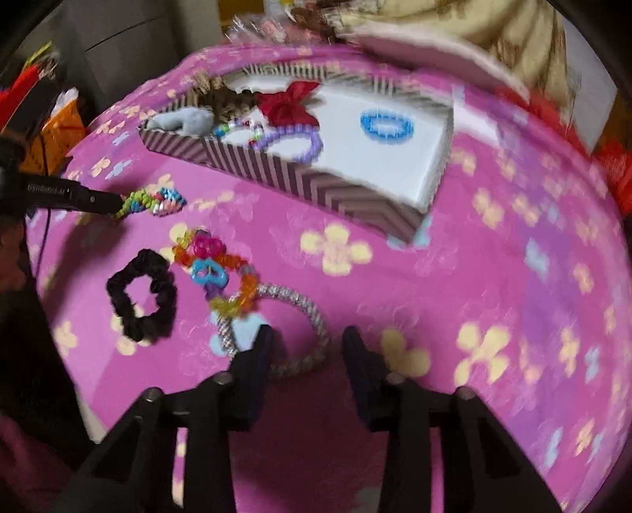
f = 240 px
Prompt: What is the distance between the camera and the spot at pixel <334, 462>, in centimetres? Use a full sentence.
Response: The spot at pixel <334, 462> is at a depth of 9.5 cm.

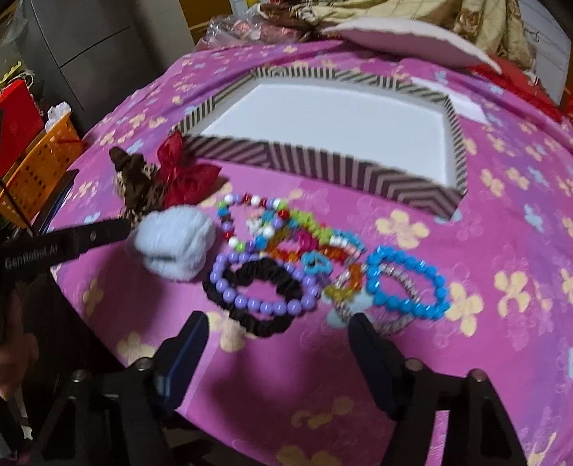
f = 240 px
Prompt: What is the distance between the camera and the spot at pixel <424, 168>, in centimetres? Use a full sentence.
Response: The spot at pixel <424, 168> is at a depth of 21.9 cm.

